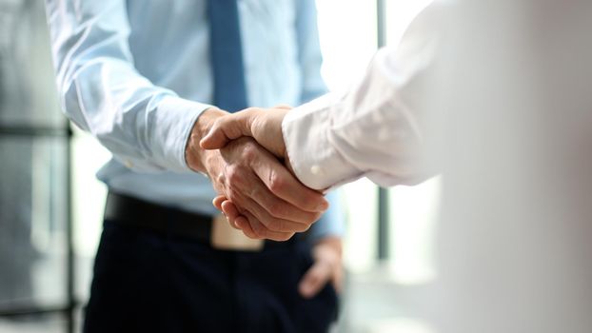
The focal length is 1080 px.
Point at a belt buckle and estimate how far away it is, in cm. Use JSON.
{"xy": [231, 237], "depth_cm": 140.5}
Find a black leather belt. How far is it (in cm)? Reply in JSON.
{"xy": [166, 220], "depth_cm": 139.4}
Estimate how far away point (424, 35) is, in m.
0.942
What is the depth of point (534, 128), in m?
0.802
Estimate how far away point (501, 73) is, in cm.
81.0
